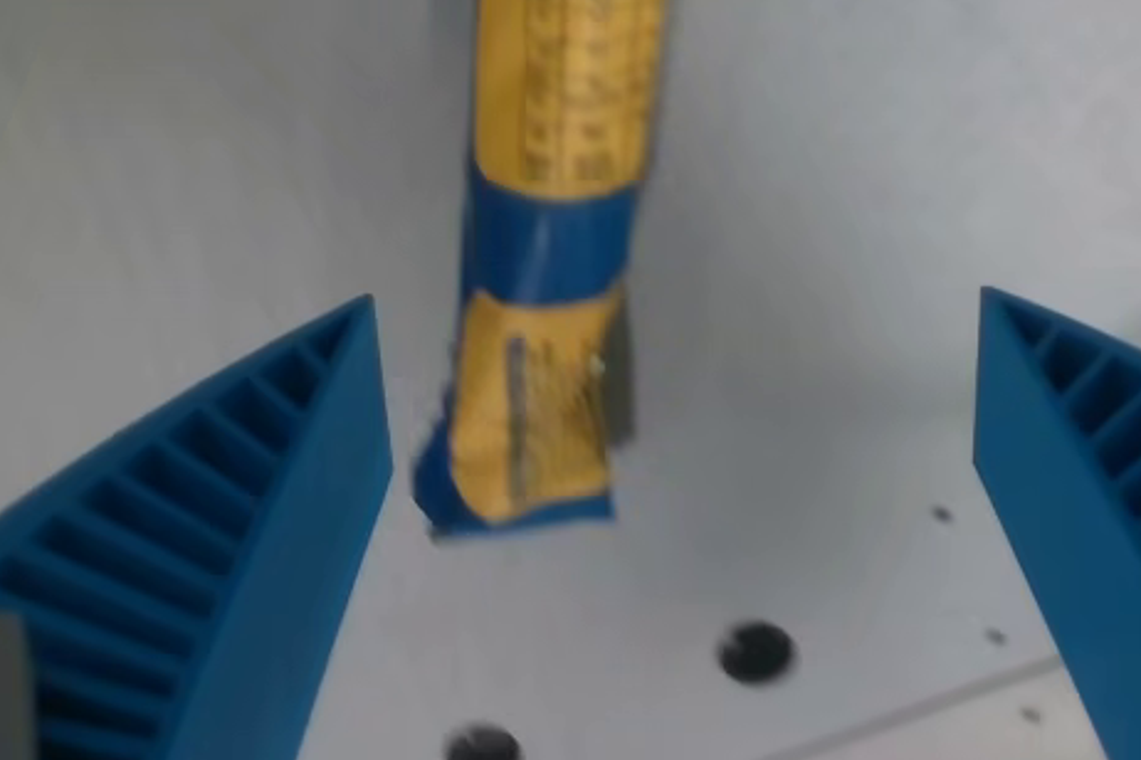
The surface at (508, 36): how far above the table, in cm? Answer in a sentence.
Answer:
The surface at (508, 36) is 3.1 centimetres above the table.
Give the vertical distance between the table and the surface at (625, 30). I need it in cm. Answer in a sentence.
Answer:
Relative to the table, the height of the surface at (625, 30) is 3.4 centimetres.
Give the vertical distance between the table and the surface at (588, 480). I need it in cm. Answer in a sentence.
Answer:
Relative to the table, the height of the surface at (588, 480) is 2.4 centimetres.
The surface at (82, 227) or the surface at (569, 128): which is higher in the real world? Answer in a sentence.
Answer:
Of the surface at (82, 227) and the surface at (569, 128), the surface at (569, 128) is higher.
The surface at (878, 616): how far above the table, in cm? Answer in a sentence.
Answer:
The surface at (878, 616) is 0.0 centimetres above the table.
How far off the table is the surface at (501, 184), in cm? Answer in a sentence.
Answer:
Measured up from the table, the surface at (501, 184) is at 3.1 centimetres.
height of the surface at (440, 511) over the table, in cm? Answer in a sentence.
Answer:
Measured up from the table, the surface at (440, 511) is at 2.8 centimetres.
